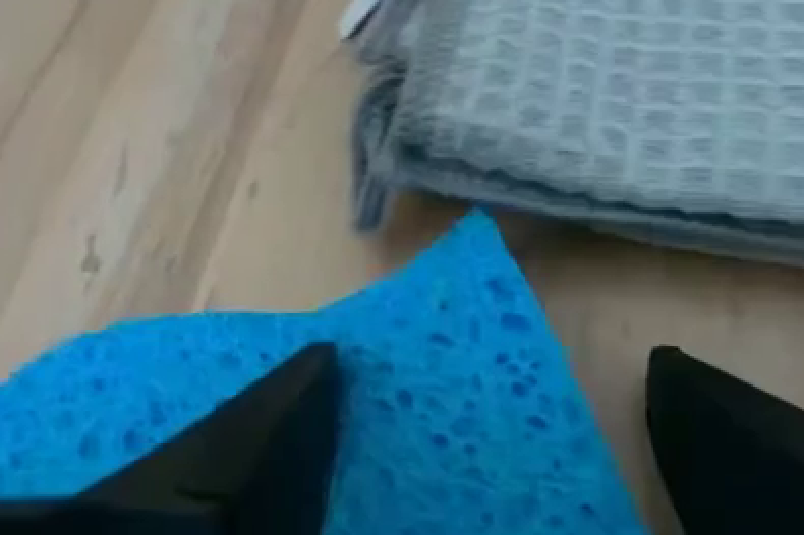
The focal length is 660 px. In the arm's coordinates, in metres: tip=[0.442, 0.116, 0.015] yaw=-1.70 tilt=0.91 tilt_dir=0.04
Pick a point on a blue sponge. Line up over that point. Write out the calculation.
Blue sponge: at (351, 430)
Spot straight below the gripper: (501, 374)
Gap right in the picture ~ -0.024 m
Gap up in the picture ~ -0.009 m
Picture right, in the arm's axes = (cos(yaw), sin(yaw)) = (cos(-1.70), sin(-1.70)) = (-0.129, -0.992)
Picture up, in the arm's axes = (-sin(yaw), cos(yaw)) = (0.992, -0.129)
Move = gap right * picture right + gap up * picture up = -0.024 * (-0.129, -0.992) + (-0.009) * (0.992, -0.129) = (-0.006, 0.025) m
Target = tip + move = (0.442, 0.116) + (-0.006, 0.025) = (0.436, 0.141) m
Distance to move = sqrt((-0.006)**2 + 0.025**2) = 0.026 m
Already lined up (within 0.02 m)? 0.026 >= 0.02, so no
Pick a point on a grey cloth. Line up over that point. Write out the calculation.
Grey cloth: at (758, 74)
Spot straight below the gripper: (501, 374)
Gap right in the picture ~ 0.049 m
Gap up in the picture ~ 0.045 m
Picture right, in the arm's axes = (cos(yaw), sin(yaw)) = (cos(-1.70), sin(-1.70)) = (-0.129, -0.992)
Picture up, in the arm's axes = (-sin(yaw), cos(yaw)) = (0.992, -0.129)
Move = gap right * picture right + gap up * picture up = 0.049 * (-0.129, -0.992) + 0.045 * (0.992, -0.129) = (0.038, -0.054) m
Target = tip + move = (0.442, 0.116) + (0.038, -0.054) = (0.480, 0.062) m
Distance to move = sqrt(0.038**2 + (-0.054)**2) = 0.066 m
Already lined up (within 0.02 m)? 0.066 >= 0.02, so no
